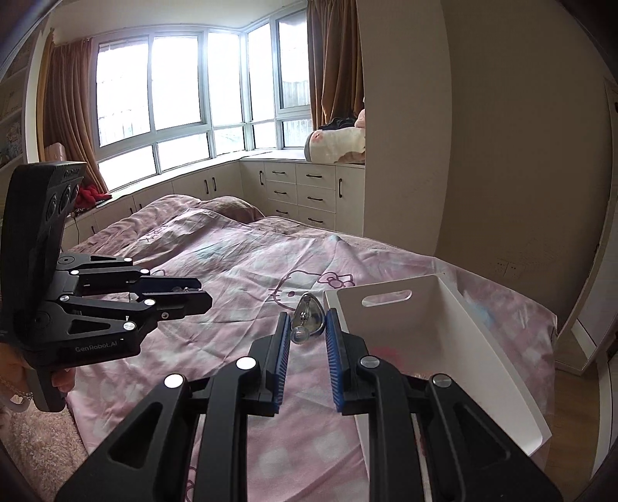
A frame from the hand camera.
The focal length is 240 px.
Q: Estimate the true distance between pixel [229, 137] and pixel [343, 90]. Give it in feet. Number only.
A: 5.3
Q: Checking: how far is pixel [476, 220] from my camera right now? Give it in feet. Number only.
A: 2.7
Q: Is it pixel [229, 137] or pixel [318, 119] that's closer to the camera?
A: pixel [318, 119]
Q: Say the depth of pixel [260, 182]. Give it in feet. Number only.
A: 6.5
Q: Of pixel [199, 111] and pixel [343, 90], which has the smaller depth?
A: pixel [343, 90]
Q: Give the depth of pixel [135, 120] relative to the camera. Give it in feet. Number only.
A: 5.2
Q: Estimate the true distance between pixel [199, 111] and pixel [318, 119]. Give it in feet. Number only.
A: 4.6
